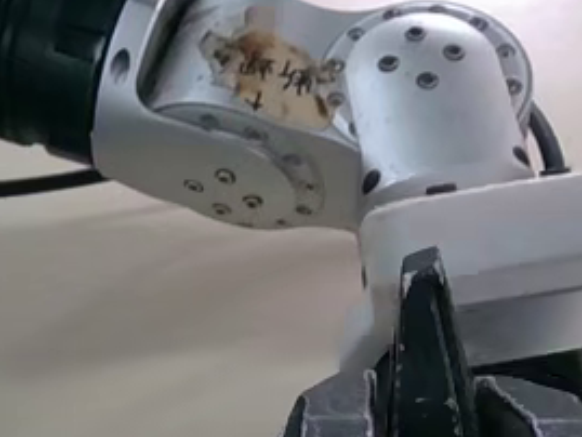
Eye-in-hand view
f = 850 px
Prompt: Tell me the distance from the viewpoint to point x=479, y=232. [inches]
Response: Approx. 5.4 in.

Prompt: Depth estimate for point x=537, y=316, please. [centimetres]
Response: Approx. 14.0 cm.

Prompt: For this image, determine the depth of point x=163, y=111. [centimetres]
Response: Approx. 23.5 cm.

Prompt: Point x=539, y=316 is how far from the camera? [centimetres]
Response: Approx. 14.0 cm.

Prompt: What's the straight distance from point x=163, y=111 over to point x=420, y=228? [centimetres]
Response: Approx. 11.3 cm.

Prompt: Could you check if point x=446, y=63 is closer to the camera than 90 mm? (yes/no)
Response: No.

